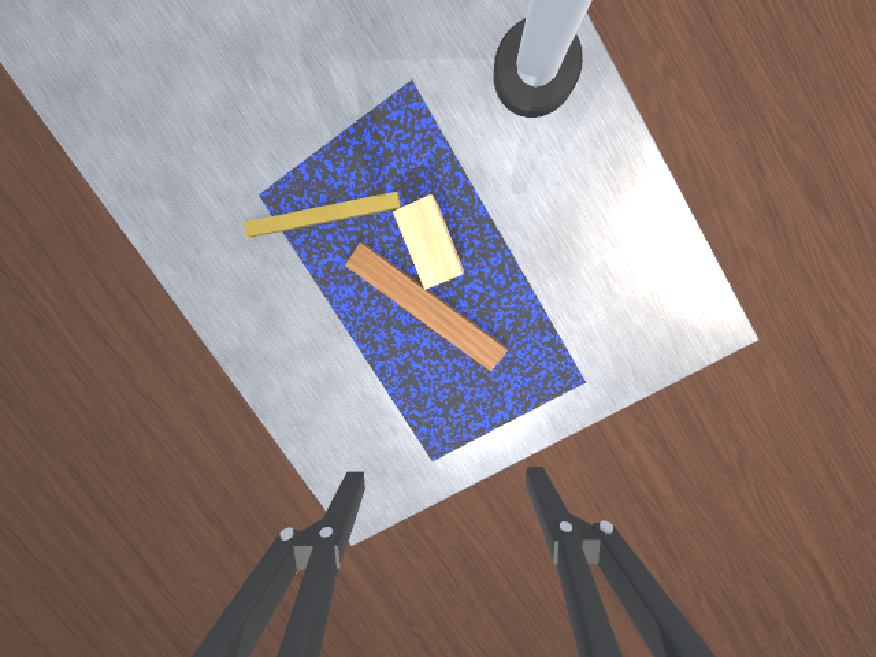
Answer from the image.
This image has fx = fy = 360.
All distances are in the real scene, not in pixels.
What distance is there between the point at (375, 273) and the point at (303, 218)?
0.111 m
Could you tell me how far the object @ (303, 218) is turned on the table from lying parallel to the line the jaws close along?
8 deg
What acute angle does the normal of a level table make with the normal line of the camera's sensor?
12 deg
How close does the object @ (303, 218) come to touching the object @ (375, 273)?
0.032 m
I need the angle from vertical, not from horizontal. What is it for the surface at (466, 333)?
89 deg
